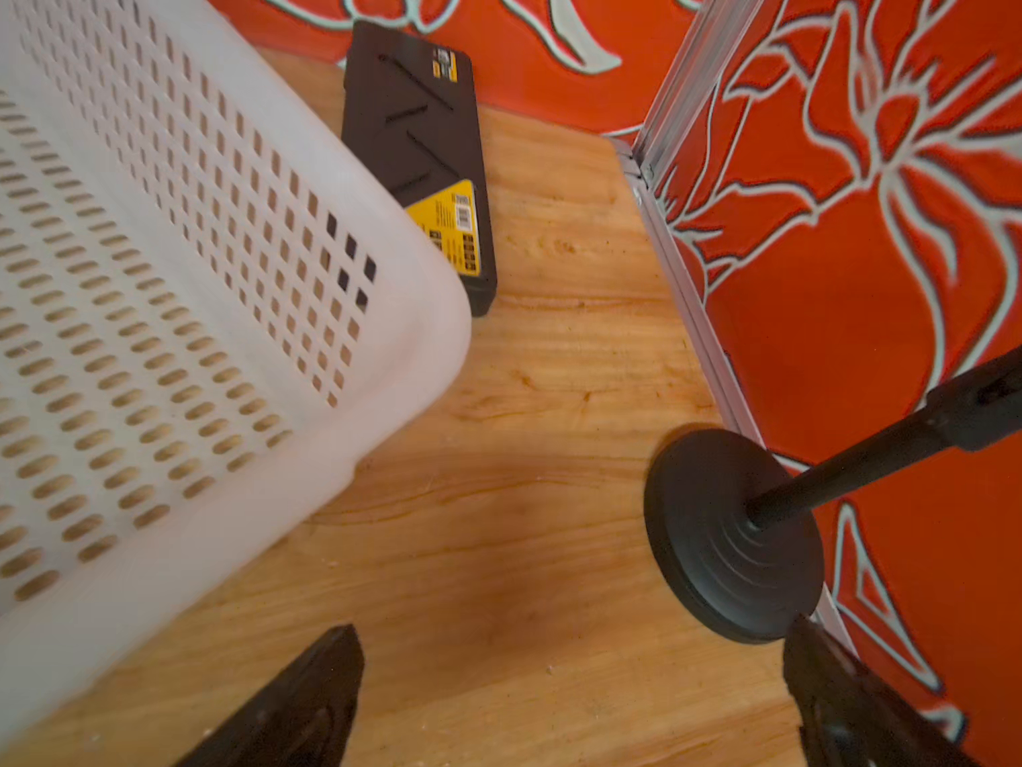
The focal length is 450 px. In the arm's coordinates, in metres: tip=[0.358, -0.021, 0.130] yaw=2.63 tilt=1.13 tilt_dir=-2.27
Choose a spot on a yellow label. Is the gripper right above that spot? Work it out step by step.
Yellow label: at (450, 230)
Where the gripper would land: (473, 694)
Offset right in the image ≈ -0.050 m
Offset up in the image ≈ 0.215 m
Image right, in the arm's axes = (cos(yaw), sin(yaw)) = (cos(2.63), sin(2.63)) = (-0.872, 0.490)
Image up, in the arm's axes = (-sin(yaw), cos(yaw)) = (-0.490, -0.872)
Move = offset right × image right + offset up × image up = -0.050 × (-0.872, 0.490) + 0.215 × (-0.490, -0.872) = (-0.062, -0.212) m
Goal = tip + move = (0.358, -0.021) + (-0.062, -0.212) = (0.296, -0.233) m
Distance to move = √((-0.062)² + (-0.212)²) = 0.221 m
Lined up (within 0.02 m)? 0.221 ≥ 0.02, so no
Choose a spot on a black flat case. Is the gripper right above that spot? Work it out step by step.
Black flat case: at (417, 141)
Where the gripper would land: (473, 694)
Offset right in the image ≈ -0.084 m
Offset up in the image ≈ 0.284 m
Image right, in the arm's axes = (cos(yaw), sin(yaw)) = (cos(2.63), sin(2.63)) = (-0.872, 0.490)
Image up, in the arm's axes = (-sin(yaw), cos(yaw)) = (-0.490, -0.872)
Move = offset right × image right + offset up × image up = -0.084 × (-0.872, 0.490) + 0.284 × (-0.490, -0.872) = (-0.066, -0.289) m
Goal = tip + move = (0.358, -0.021) + (-0.066, -0.289) = (0.292, -0.310) m
Distance to move = √((-0.066)² + (-0.289)²) = 0.296 m
Lined up (within 0.02 m)? 0.296 ≥ 0.02, so no
